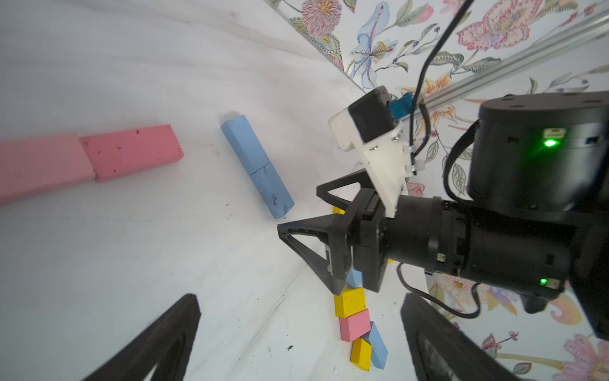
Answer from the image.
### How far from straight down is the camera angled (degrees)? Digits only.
49

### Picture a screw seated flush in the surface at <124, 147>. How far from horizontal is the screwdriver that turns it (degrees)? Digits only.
88

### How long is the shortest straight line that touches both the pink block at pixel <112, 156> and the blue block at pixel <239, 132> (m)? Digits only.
0.057

